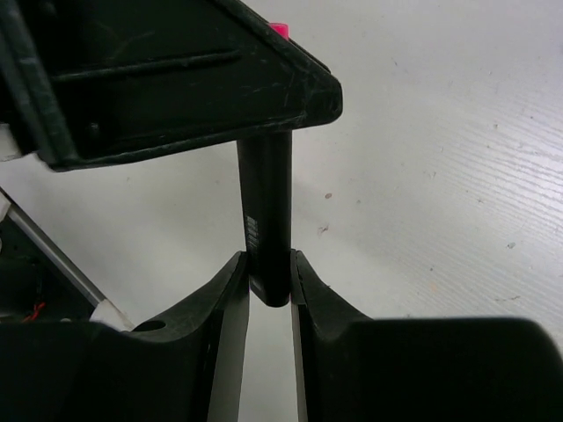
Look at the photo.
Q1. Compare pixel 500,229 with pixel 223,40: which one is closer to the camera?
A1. Pixel 223,40

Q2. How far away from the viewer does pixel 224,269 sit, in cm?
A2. 11.9cm

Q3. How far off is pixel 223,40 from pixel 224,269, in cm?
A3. 7.2cm

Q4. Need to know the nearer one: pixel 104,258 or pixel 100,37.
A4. Pixel 100,37

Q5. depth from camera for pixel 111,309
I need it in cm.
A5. 35.4cm

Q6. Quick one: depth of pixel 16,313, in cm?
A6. 36.7cm

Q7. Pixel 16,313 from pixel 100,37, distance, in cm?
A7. 39.2cm

